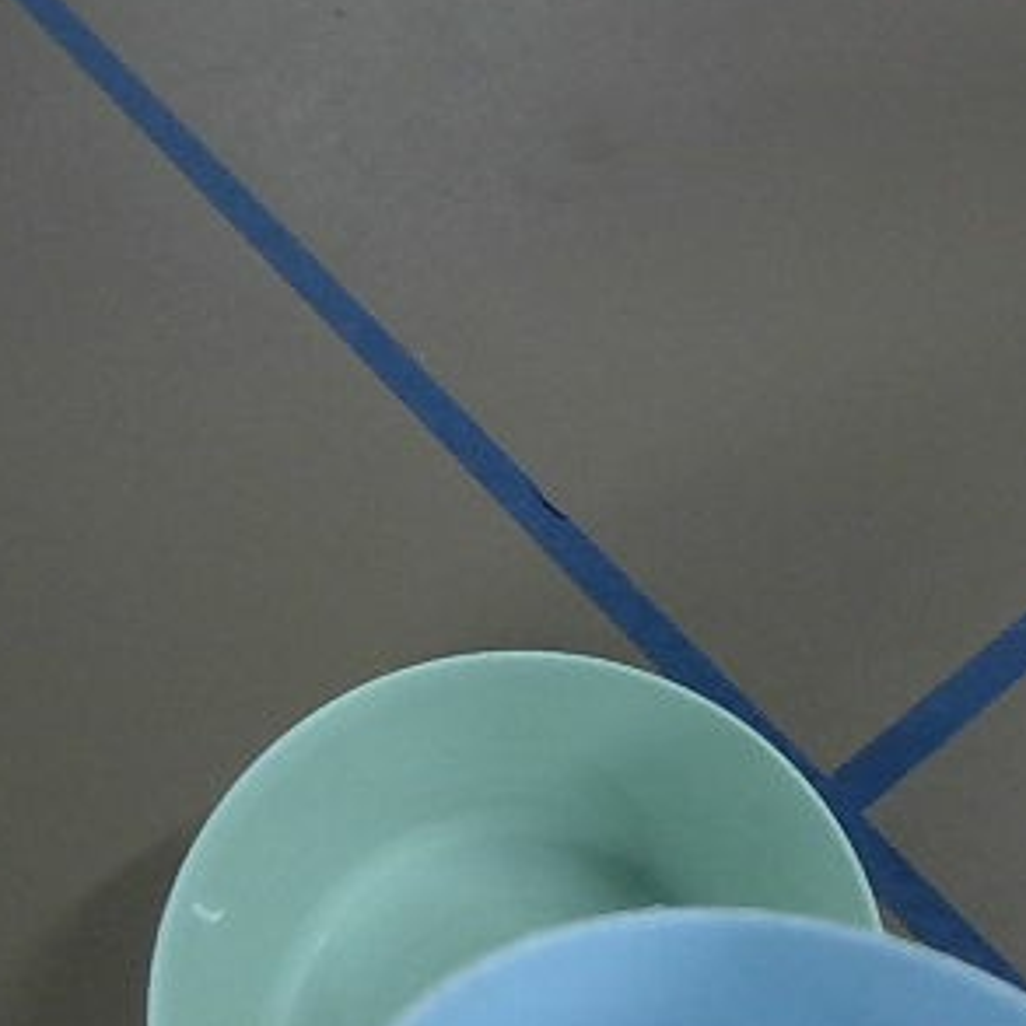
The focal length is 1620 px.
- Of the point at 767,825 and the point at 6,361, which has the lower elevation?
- the point at 6,361
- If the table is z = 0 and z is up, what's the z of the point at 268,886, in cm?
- 2.3 cm
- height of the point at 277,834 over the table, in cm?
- 2.9 cm
